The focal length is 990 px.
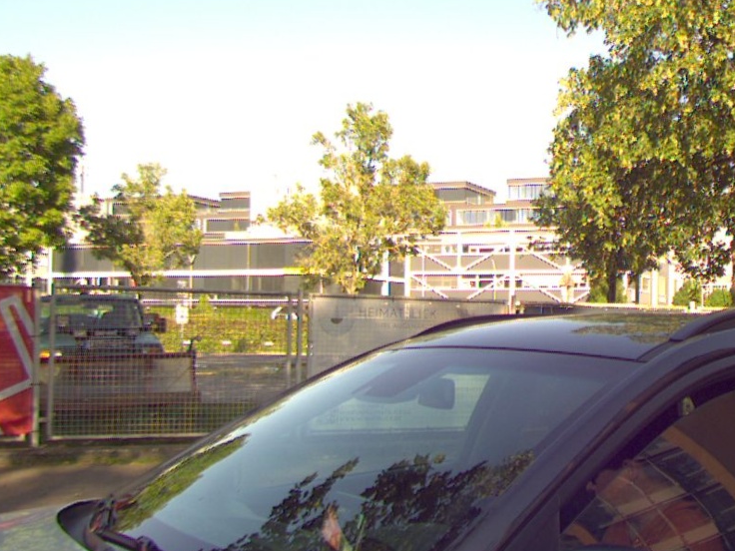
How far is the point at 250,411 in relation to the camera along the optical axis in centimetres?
281

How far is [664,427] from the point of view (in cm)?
360

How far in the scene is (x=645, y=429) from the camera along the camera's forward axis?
3.57m

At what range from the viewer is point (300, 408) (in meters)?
2.59
